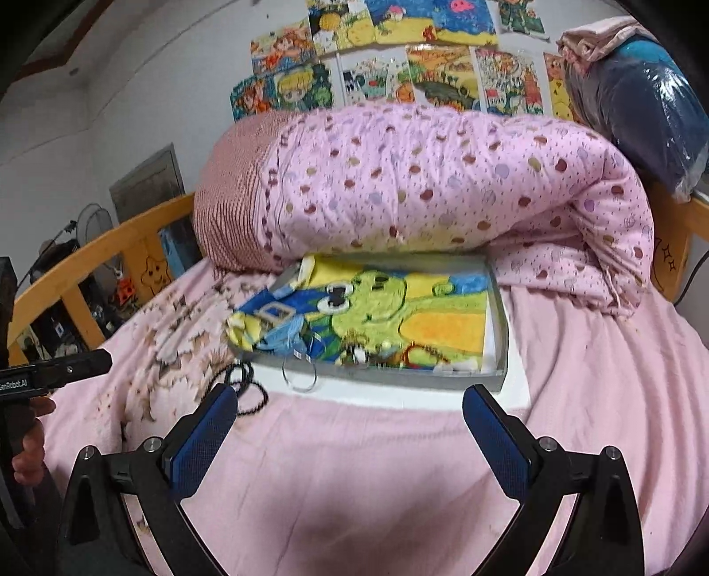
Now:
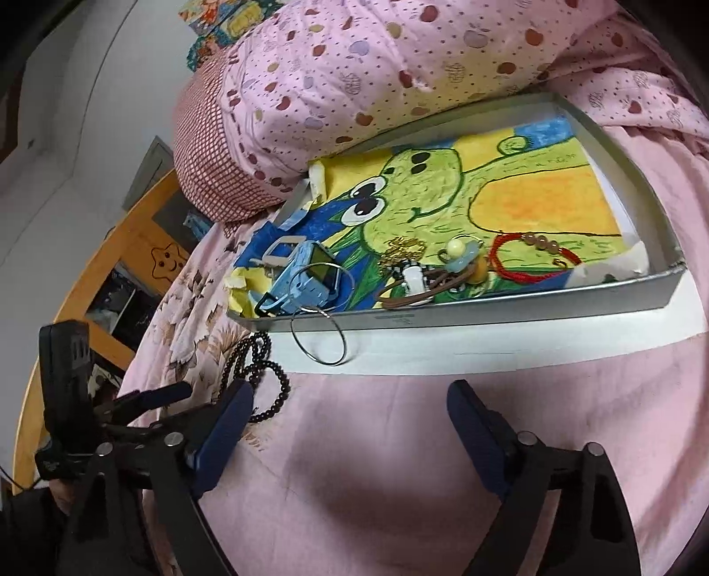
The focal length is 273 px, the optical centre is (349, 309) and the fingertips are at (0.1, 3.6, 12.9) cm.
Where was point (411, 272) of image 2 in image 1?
[358, 352]
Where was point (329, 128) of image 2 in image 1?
[332, 240]
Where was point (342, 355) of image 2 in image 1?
[311, 386]
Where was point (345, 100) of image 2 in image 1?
[350, 228]
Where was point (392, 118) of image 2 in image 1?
[374, 249]
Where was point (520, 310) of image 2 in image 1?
[410, 380]
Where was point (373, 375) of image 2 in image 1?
[325, 400]
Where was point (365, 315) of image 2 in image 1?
[332, 366]
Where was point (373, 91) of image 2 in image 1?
[370, 230]
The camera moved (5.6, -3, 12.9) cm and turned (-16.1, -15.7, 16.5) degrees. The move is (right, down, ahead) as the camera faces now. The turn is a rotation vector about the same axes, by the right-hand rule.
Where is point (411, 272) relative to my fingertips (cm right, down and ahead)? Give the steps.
In image 1: (358, 352)
Lens distortion: small
Corrected for the turn = (358, 352) rotated by (16.1, 15.7, -16.5) degrees = (436, 260)
Parallax in x = 436 - 411 = 25 px
Pixels from centre = 436 - 349 = 87 px
Depth = (focal length * move right - pixels from centre * move ahead) / parallax = (273 * 5.6 - 87 * 12.9) / 25 = (1528.8 - 1122.3) / 25 = 406.5 / 25 = 16.3 cm
Right of the camera = (x - centre x) * depth / focal length = (411 - 349) * 16.3 / 273 = 3.7 cm
Down from the camera = (y - centre y) * depth / focal length = (272 - 309) * 16.3 / 273 = -2.2 cm
Offset = (right, down, depth) - fingertips = (3.7, -2.2, 16.3) - (0.1, 3.6, 12.9) = (3.6, -5.8, 3.4) cm
Between the fingers? no
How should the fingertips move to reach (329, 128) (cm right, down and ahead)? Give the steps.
In image 1: (332, 240)
Lens distortion: significant, but it mostly cancels in the depth
Corrected for the turn = (332, 240) rotated by (16.1, 15.7, -16.5) degrees = (376, 147)
Parallax in x = 376 - 329 = 47 px
Pixels from centre = 376 - 349 = 27 px
Depth = (focal length * move right - pixels from centre * move ahead) / parallax = (273 * 5.6 - 27 * 12.9) / 47 = (1528.8 - 348.3) / 47 = 1180.5 / 47 = 25.1 cm
Right of the camera ≈ -2.2 cm
Down from the camera ≈ -19.9 cm
Offset = (right, down, depth) - fingertips = (-2.2, -19.9, 25.1) - (0.1, 3.6, 12.9) = (-2.3, -23.5, 12.2) cm
Between the fingers? no
